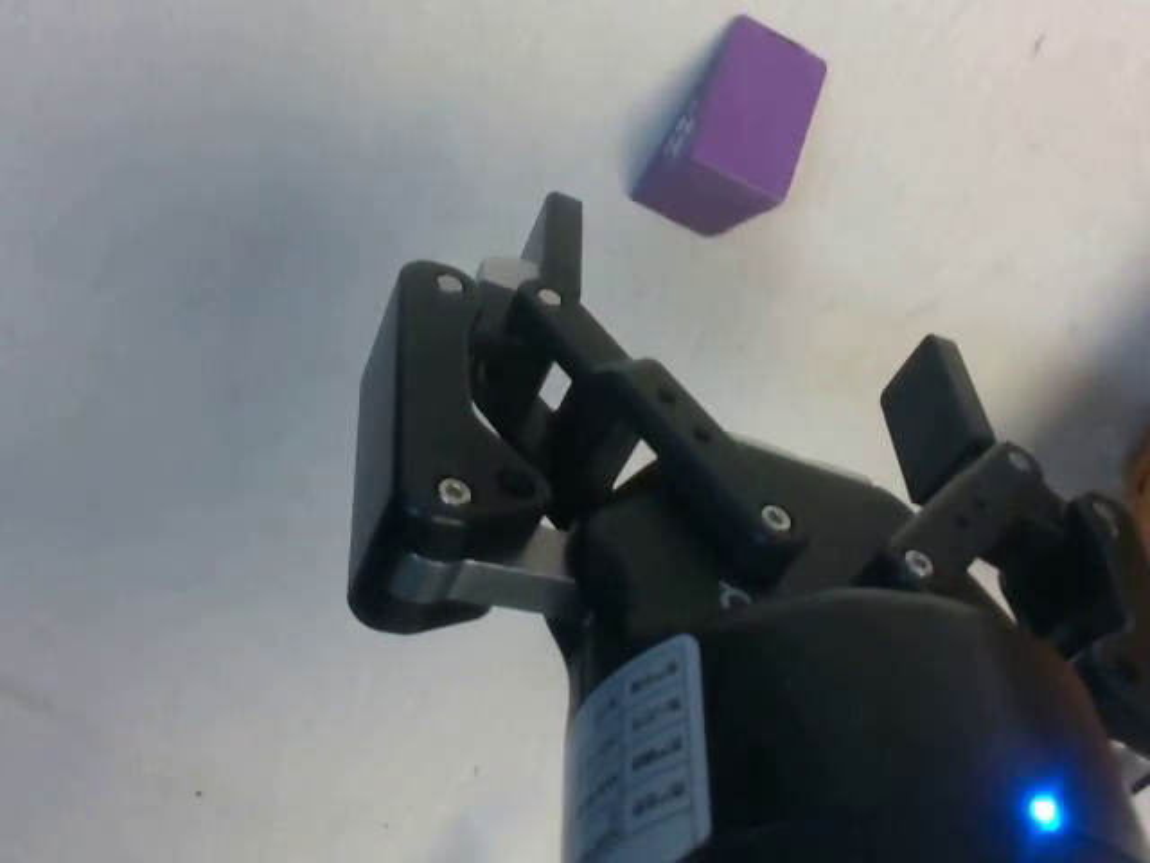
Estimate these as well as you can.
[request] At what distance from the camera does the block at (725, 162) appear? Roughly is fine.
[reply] about 0.28 m
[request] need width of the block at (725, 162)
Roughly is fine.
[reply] about 0.03 m
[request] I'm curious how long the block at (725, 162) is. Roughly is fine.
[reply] about 0.06 m
